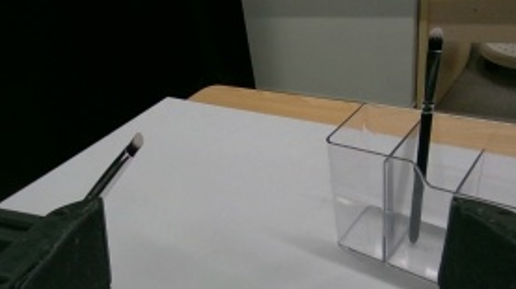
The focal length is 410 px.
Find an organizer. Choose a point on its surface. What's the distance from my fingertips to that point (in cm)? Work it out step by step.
Where the fingertips would meet: at (269, 215), depth ≈ 11.2 cm
Organizer: at (498, 159), depth ≈ 26.0 cm
Forward = object depth − fingertip depth = 26.0 − 11.2 = 14.8 cm
Right of the fingertips ≈ 15.9 cm
Down from the fingertips ≈ -2.7 cm
Straight-line distance = √(forward² + right² + down²) = √(14.8² + 15.9² + (-2.7)²) = 21.9 cm
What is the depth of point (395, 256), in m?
0.293
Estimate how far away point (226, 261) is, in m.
0.345
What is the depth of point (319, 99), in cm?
59.2
